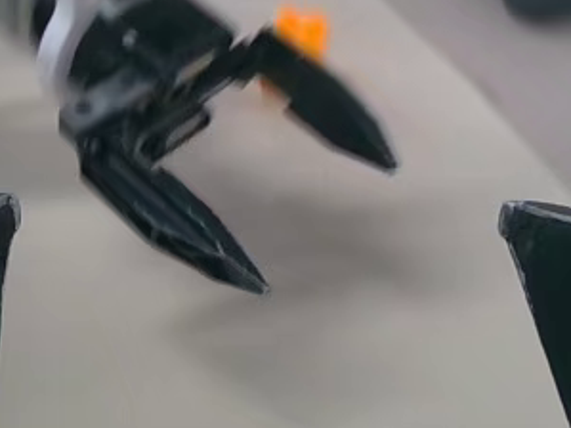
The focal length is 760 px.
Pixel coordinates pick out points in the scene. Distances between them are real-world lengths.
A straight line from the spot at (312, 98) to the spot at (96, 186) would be 0.091 meters long.
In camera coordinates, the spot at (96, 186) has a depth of 0.265 meters.
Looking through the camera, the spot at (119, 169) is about 0.259 meters away.
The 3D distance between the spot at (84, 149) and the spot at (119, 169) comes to 0.018 meters.
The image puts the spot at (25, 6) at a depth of 0.284 meters.
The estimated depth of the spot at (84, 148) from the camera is 0.266 meters.
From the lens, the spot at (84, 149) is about 0.266 meters away.
